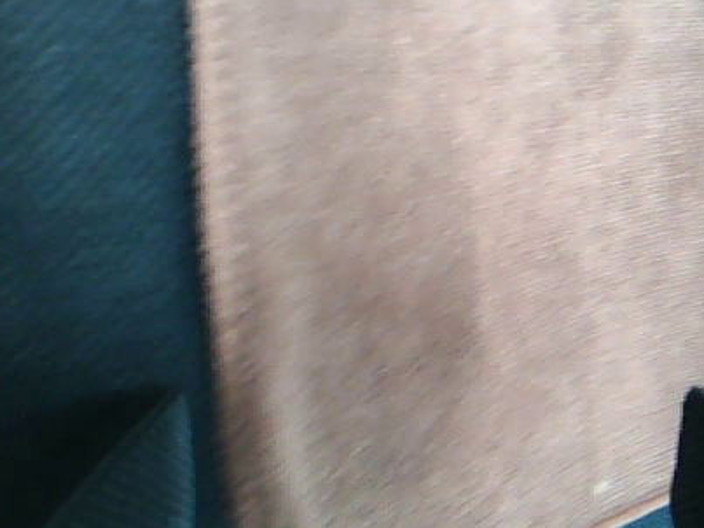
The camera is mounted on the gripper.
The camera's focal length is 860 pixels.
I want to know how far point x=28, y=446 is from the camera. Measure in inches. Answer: 4.4 inches.
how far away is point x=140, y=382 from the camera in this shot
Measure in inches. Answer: 4.7 inches.
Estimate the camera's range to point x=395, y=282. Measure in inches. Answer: 5.6 inches.
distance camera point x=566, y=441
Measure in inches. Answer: 6.8 inches.
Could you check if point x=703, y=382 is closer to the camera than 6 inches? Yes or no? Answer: No.
